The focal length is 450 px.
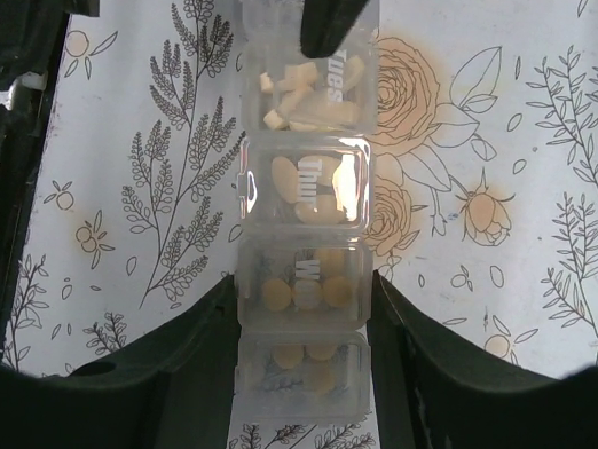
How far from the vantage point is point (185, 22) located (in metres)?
0.151

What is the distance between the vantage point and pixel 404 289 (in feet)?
0.513

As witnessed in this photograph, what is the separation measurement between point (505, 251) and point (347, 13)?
10.6 centimetres

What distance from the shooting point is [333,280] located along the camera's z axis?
13.5 centimetres

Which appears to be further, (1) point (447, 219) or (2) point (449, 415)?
(1) point (447, 219)

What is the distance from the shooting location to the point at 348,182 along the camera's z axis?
0.441ft

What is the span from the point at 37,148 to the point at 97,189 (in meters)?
0.026

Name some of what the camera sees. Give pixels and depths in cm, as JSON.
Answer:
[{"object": "containers", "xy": [304, 194], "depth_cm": 13.2}]

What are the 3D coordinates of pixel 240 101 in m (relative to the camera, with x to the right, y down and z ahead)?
(-0.020, -0.041, 0.152)

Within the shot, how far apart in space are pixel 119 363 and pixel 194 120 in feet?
0.309

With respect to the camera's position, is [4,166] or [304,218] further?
[4,166]

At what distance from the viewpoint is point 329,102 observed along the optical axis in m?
0.138

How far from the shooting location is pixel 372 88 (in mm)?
146

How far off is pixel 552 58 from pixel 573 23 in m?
0.014

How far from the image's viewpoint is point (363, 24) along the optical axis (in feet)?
0.486

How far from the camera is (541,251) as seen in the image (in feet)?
0.517

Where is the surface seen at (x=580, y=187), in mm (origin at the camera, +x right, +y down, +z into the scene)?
(100, -13, 157)

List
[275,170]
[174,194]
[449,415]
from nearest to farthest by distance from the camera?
[449,415] < [275,170] < [174,194]
